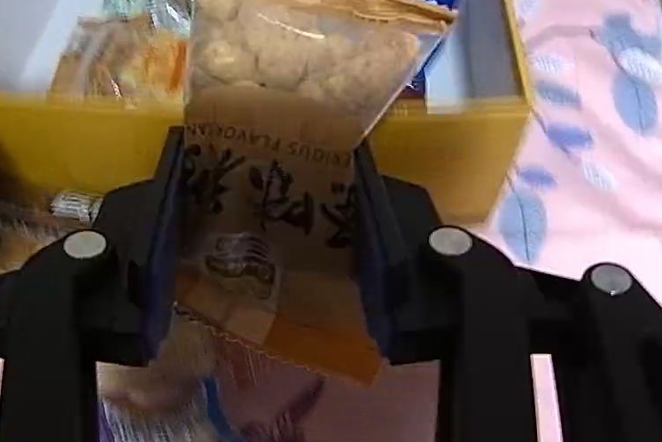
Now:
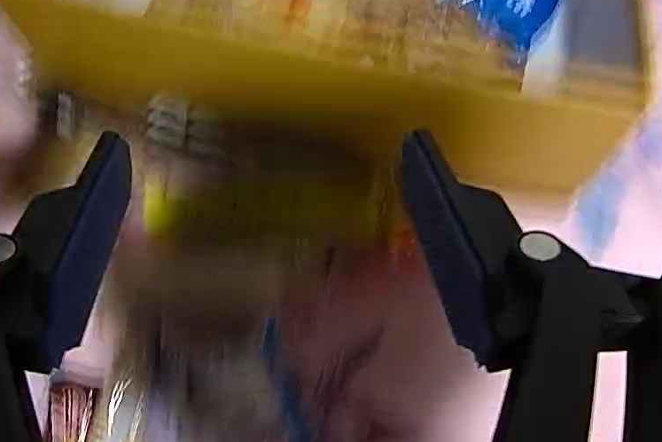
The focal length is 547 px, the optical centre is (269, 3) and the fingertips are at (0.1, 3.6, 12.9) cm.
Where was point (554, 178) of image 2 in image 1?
[466, 191]
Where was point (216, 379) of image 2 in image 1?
out of view
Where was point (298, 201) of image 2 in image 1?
[218, 265]
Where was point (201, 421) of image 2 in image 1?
out of view
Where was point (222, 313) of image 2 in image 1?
[160, 382]
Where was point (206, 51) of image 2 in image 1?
[109, 127]
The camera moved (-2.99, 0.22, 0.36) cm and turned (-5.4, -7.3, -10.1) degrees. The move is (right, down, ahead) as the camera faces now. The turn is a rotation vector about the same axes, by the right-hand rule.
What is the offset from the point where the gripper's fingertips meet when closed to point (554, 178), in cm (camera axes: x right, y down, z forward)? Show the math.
Same point in image 1: (466, 191)
Lens distortion: too large to triangulate
Depth by eye ≈ 21.2 cm
Right of the camera ≈ 12.8 cm
Down from the camera ≈ 7.8 cm
Offset = (right, down, depth) - fingertips = (12.8, 7.8, 21.2) - (0.1, 3.6, 12.9) = (12.7, 4.2, 8.3) cm
Between the fingers? no
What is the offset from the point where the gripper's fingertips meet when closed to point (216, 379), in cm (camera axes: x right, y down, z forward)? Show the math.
Same point in image 1: out of view, so can't triangulate
Depth by eye ≈ 20.0 cm
Right of the camera ≈ -2.4 cm
Down from the camera ≈ 16.7 cm
Offset = (right, down, depth) - fingertips = (-2.4, 16.7, 20.0) - (0.1, 3.6, 12.9) = (-2.5, 13.1, 7.1) cm
Between the fingers? no
